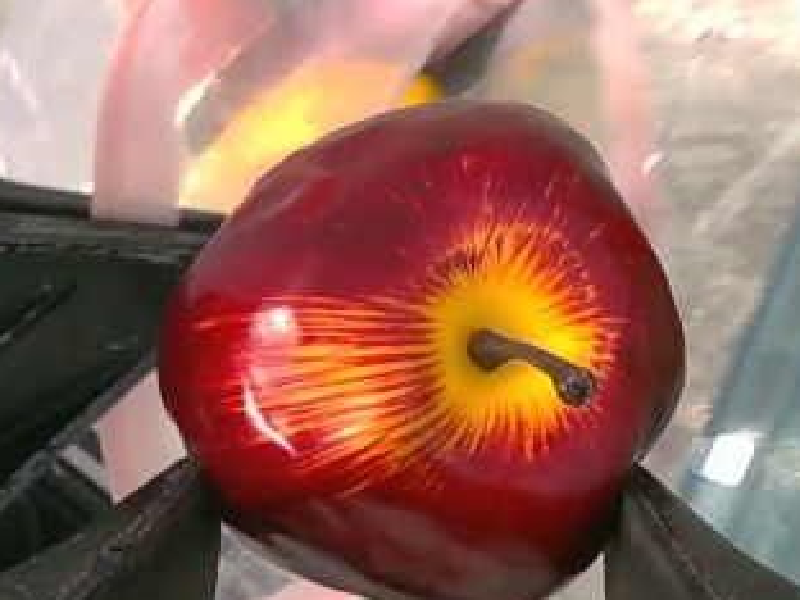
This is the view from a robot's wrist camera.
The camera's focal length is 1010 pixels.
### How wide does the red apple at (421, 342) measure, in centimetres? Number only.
6.5

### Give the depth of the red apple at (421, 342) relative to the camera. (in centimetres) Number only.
12.1

